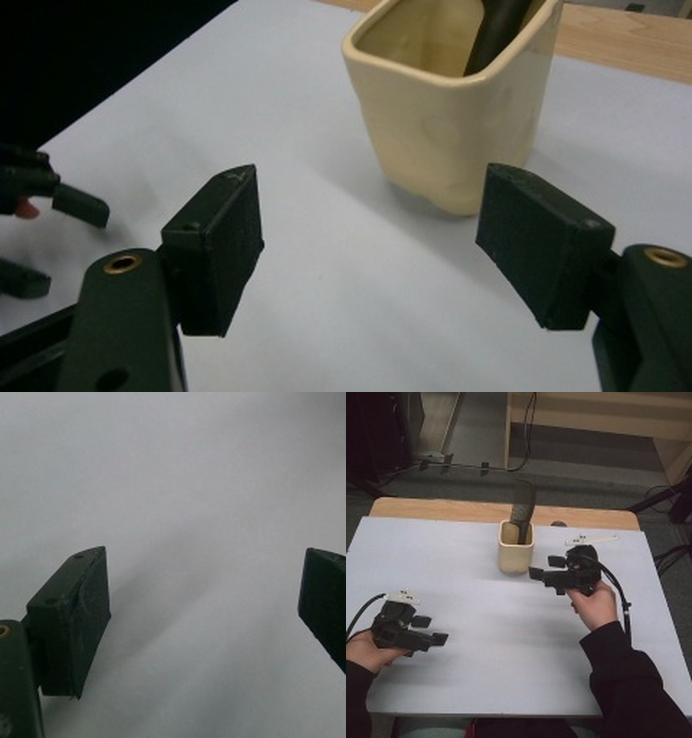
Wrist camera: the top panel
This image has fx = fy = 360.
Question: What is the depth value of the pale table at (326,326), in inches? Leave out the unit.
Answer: 8.3

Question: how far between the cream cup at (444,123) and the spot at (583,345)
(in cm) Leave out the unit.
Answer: 12.8

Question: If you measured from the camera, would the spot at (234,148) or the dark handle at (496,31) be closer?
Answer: dark handle at (496,31)

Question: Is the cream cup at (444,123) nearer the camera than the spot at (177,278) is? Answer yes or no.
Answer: No

